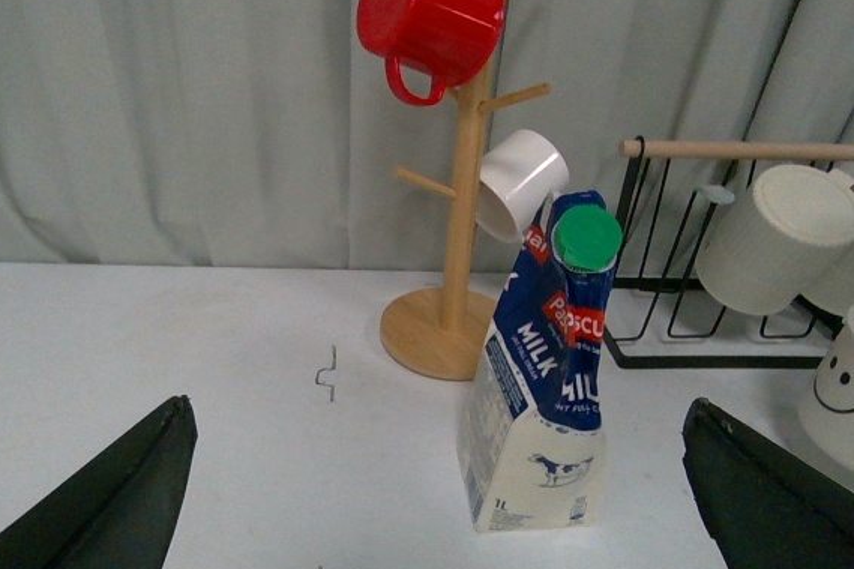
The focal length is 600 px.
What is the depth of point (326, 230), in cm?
60.7
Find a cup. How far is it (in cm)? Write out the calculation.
Location: (428, 12)
Edge pixels: (358, 6), (490, 54)
Size in the image = sqrt((490 - 358)**2 + (54 - 6)**2) = 140 px
Actual size ~ 9.0 cm
Distance from the camera = focal length * actual size / size in the image = 600 * 9.0 / 140 = 38.6 cm
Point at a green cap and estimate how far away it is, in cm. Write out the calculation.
Location: (589, 236)
Edge pixels: (557, 223), (616, 252)
Size in the image = sqrt((616 - 557)**2 + (252 - 223)**2) = 66 px
Actual size ~ 3.0 cm
Distance from the camera = focal length * actual size / size in the image = 600 * 3.0 / 66 = 27.3 cm
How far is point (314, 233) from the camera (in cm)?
61.0
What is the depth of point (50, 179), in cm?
57.8
